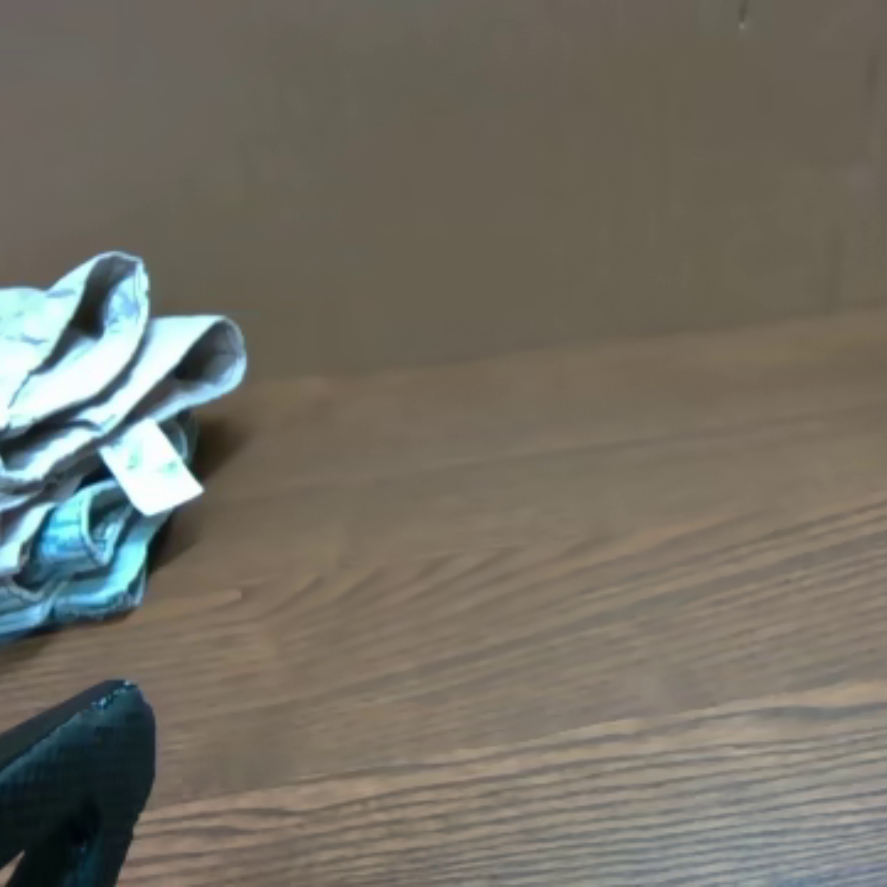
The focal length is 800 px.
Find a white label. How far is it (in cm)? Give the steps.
Pixel: (146, 464)
Edges: (123, 431), (174, 506)
Span in the image = sqrt((174 - 123)^2 + (506 - 431)^2) = 91 px
True span: about 4.6 cm
Distance from the camera = focal length * true span / span in the image = 800 * 4.6 / 91 = 40.4 cm
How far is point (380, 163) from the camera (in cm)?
53.5
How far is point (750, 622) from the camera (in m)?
0.351
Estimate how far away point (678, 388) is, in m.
0.555
